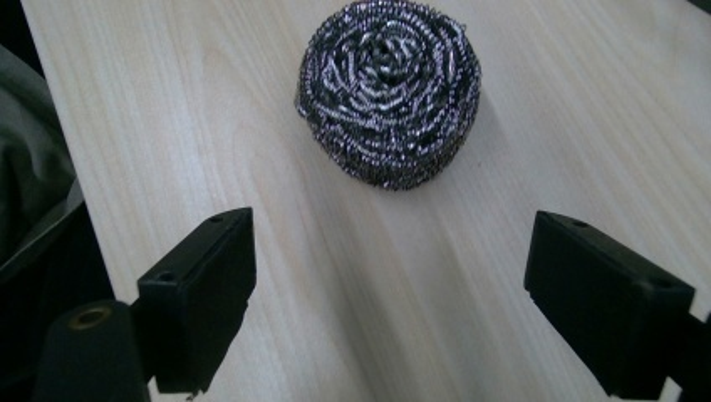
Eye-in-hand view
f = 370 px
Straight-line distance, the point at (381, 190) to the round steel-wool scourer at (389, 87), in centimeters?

4.6 centimetres.

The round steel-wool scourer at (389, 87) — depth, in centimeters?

10.4 centimetres.

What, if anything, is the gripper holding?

The gripper isn't holding anything.

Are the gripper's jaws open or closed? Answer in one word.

Open

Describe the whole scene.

A round, coiled metal scourer sits on a light wood-grain tabletop. Two black gripper jaws reach in from the lower left and lower right, with an empty space between them. Dark, greyish fabric is visible beyond the table's edge on the left.

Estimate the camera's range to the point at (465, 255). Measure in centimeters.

13.6 centimetres.

